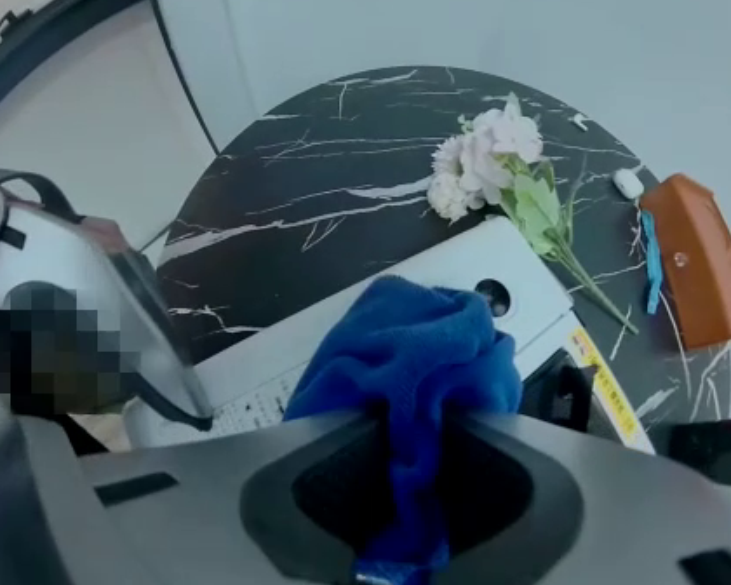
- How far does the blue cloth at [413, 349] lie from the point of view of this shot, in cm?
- Approximately 9.6 centimetres.
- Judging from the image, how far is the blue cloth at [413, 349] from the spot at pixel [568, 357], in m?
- Approximately 0.099 metres.
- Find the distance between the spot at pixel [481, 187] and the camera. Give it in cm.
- Approximately 20.3 centimetres.
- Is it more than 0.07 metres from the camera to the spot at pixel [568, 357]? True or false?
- True.
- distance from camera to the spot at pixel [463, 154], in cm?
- Approximately 19.7 centimetres.
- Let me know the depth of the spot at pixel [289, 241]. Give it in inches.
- Approximately 9.6 inches.
